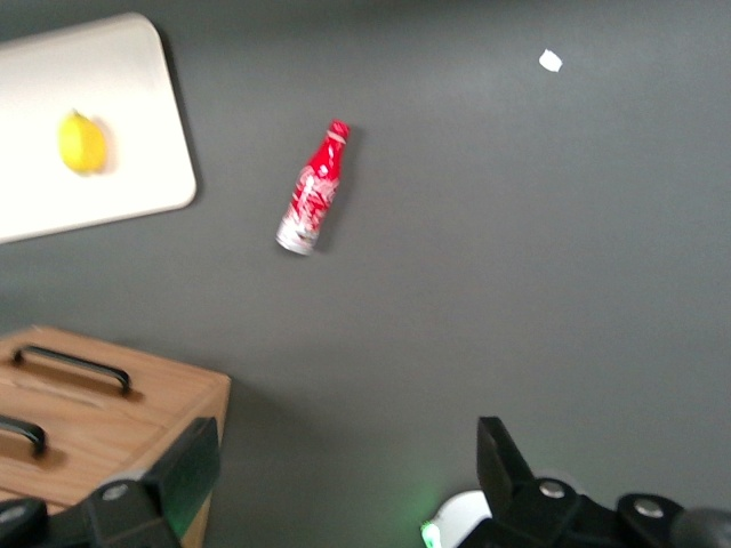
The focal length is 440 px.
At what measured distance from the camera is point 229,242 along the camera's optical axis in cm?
67.7

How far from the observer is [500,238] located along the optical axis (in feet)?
2.120

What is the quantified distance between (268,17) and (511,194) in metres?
0.425

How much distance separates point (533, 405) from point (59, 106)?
85.7 cm

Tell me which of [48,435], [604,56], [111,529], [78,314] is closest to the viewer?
[111,529]

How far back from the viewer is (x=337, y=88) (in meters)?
0.625

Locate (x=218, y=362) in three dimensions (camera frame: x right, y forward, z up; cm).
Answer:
(-24.7, 71.5, -14.3)

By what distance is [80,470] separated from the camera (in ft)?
1.461

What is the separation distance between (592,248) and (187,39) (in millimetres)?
659

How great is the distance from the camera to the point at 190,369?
0.703m

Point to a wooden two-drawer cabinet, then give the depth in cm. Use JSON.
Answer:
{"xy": [103, 422], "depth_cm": 52.1}

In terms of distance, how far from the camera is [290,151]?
64.6 centimetres

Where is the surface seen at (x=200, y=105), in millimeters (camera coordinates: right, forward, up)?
(-250, 642, 249)

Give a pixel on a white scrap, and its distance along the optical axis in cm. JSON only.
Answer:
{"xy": [551, 61], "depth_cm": 59.8}

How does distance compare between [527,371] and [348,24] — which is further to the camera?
[527,371]

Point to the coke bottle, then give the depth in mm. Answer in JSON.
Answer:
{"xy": [314, 188], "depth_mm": 596}

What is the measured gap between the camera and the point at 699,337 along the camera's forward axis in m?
0.652

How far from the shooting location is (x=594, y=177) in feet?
2.040

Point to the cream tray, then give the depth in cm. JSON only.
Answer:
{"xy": [126, 114], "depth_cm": 64.9}

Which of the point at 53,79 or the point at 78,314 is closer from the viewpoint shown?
the point at 53,79

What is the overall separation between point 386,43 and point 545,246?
0.366 m

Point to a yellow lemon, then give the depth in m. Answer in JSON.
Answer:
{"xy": [82, 144], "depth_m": 0.619}
